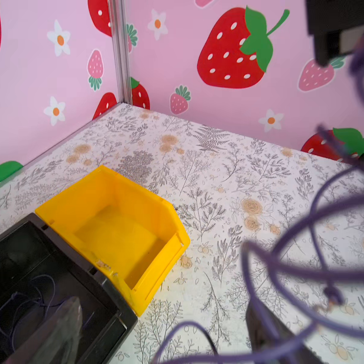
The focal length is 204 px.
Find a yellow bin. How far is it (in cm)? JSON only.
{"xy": [134, 201], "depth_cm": 31.9}
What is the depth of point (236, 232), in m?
0.341
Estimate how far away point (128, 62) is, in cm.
63.4
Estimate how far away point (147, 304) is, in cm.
24.0
